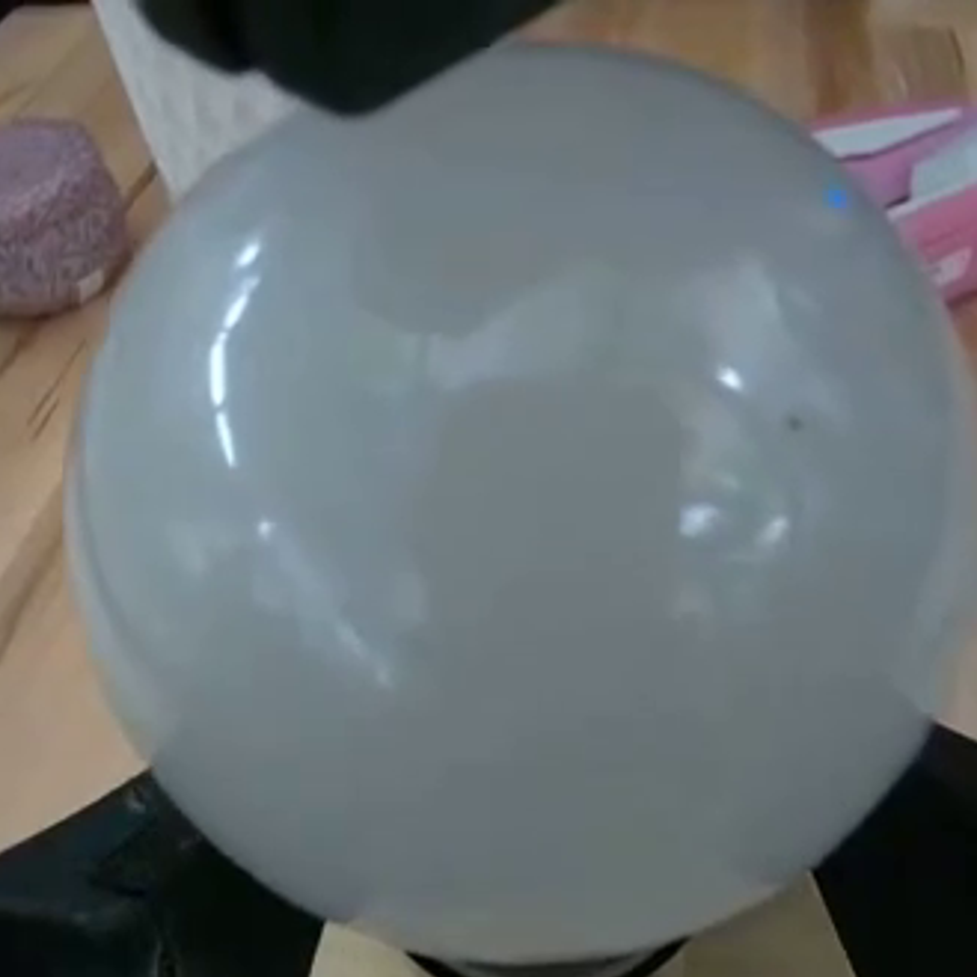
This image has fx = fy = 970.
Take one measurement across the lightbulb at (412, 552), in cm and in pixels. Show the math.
Actual size ≈ 6.3 cm
Edge pixels: (98, 659), (961, 367)
Size in the image = √((961 - 98)² + (659 - 367)²) = 911 px
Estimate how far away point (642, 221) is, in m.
0.060
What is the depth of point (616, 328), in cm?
5.8
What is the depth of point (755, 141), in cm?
6.5
